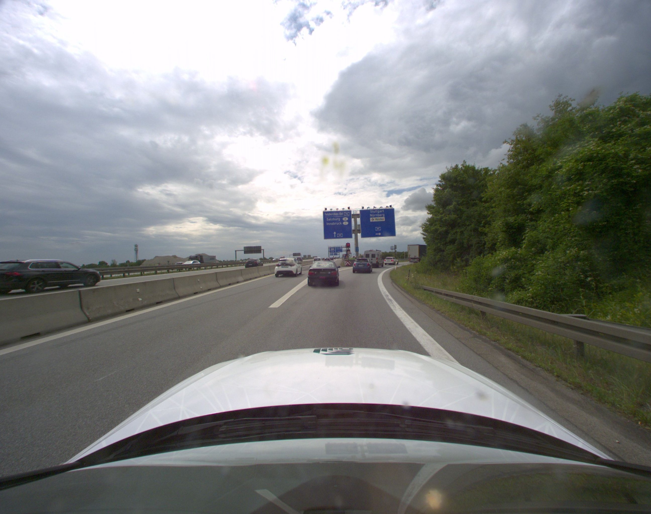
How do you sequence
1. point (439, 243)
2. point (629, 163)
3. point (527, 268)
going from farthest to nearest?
point (439, 243) > point (527, 268) > point (629, 163)

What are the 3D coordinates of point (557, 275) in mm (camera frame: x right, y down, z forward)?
(6514, 567, 6980)

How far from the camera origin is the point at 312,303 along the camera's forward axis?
8.07m

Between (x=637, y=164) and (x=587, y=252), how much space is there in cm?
246

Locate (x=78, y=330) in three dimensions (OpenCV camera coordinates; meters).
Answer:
(-5.60, 1.64, 5.42)

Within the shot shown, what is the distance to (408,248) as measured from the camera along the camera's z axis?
178ft

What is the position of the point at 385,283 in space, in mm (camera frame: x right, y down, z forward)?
(3218, 1568, 14037)

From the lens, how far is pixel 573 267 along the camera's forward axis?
7.15 metres

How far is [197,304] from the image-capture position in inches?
333

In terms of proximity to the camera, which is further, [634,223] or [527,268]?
[527,268]

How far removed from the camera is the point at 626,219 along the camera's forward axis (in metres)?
6.06

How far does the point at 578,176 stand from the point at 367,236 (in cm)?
4235

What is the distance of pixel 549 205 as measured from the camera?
7.07 m

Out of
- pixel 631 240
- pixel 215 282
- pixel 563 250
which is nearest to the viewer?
pixel 631 240

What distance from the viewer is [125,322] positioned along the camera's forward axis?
608cm

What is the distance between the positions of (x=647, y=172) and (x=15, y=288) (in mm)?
22775

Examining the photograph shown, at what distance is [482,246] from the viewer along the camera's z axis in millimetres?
16275

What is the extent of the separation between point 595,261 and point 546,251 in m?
2.68

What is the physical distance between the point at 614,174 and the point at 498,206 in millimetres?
9242

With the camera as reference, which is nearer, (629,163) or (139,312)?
(629,163)

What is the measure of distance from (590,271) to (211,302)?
38.4 feet

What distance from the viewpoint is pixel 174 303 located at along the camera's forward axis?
8657 millimetres

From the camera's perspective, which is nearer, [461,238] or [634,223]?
[634,223]
